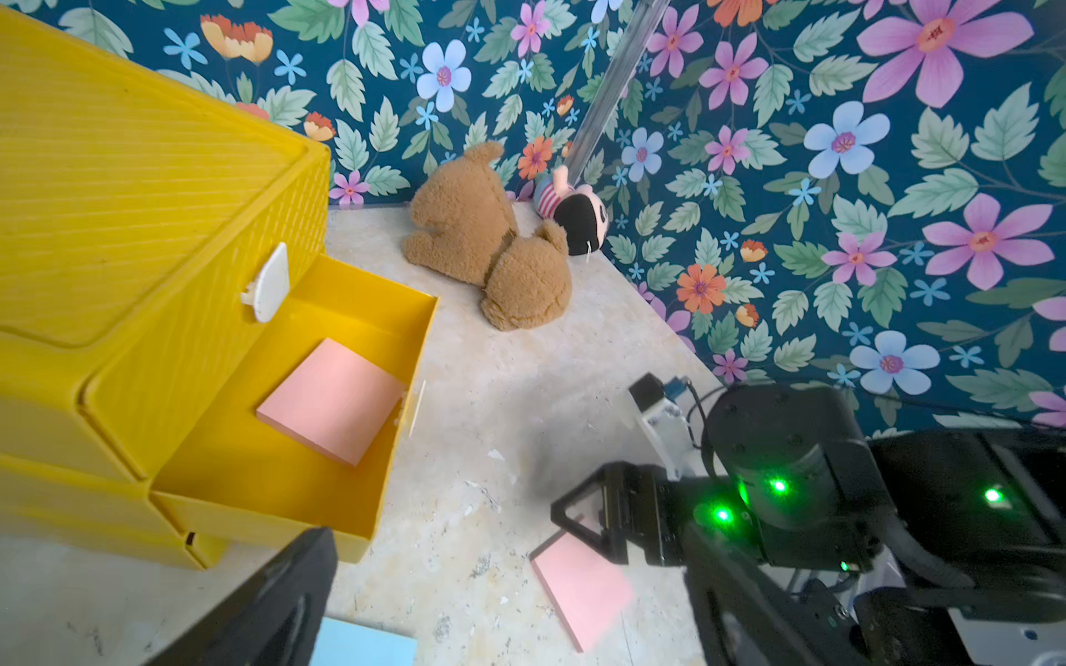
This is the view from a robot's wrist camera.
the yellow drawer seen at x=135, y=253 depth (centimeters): 14.9
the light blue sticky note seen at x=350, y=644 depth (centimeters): 26.5
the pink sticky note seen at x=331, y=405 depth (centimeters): 27.6
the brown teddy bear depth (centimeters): 47.6
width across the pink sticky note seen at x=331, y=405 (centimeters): 7.6
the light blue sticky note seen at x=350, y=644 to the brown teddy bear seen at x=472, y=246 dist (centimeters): 38.3
